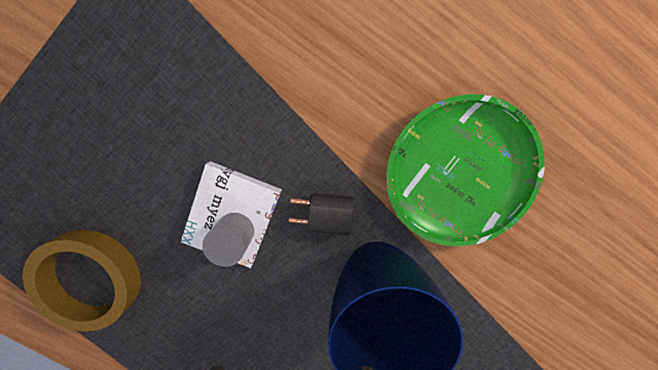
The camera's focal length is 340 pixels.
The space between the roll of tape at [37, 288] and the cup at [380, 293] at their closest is 20.1 cm.
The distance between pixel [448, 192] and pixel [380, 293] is 12.2 cm.
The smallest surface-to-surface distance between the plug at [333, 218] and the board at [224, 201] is 1.1 cm.
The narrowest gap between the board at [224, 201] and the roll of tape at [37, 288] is 6.1 cm.
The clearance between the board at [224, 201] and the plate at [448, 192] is 9.7 cm.
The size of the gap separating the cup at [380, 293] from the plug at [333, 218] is 1.7 cm.
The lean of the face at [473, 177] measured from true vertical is 90°.
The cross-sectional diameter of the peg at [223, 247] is 3.5 cm.
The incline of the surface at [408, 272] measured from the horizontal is 86°.
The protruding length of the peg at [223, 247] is 3.7 cm.
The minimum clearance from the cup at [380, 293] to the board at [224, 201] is 8.1 cm.
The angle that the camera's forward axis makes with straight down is 16°.
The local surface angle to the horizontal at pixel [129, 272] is 90°.
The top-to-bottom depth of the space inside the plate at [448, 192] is 1.3 cm.
